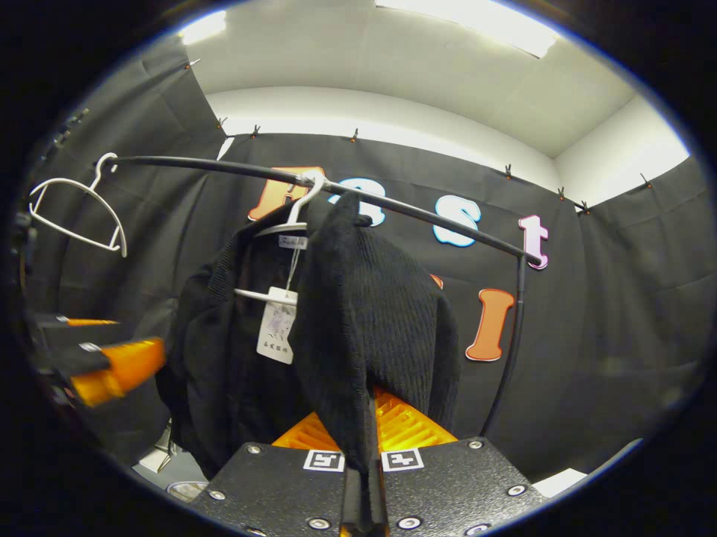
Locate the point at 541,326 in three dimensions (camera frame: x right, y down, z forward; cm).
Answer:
(74.2, 25.9, 72.8)

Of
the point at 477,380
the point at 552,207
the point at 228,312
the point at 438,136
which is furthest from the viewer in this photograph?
the point at 438,136

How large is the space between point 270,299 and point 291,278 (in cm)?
3.8

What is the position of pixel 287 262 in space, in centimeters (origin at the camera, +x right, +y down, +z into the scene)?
(-8.6, -0.8, 28.2)

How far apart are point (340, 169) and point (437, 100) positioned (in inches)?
63.95

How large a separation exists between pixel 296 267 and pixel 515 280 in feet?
2.837

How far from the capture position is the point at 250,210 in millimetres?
900

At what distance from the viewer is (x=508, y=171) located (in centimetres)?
96.1

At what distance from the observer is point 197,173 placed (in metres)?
0.817

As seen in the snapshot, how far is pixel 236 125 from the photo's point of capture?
1.106m

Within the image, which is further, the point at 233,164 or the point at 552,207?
the point at 552,207

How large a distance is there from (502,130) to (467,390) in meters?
2.457

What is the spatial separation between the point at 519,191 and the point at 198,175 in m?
1.517

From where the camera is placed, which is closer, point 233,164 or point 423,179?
point 233,164

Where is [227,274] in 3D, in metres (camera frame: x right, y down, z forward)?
(-0.162, 0.008, 0.263)

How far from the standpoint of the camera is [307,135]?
3.441ft

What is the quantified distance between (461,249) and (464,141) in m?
1.356

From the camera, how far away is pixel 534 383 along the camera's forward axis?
661 millimetres

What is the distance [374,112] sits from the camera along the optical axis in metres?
1.522

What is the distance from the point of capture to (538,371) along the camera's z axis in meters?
0.673

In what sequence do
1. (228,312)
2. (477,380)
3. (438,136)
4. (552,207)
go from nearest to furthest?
(228,312), (477,380), (552,207), (438,136)

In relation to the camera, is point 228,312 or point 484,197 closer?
point 228,312

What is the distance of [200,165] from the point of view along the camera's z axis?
0.276 meters
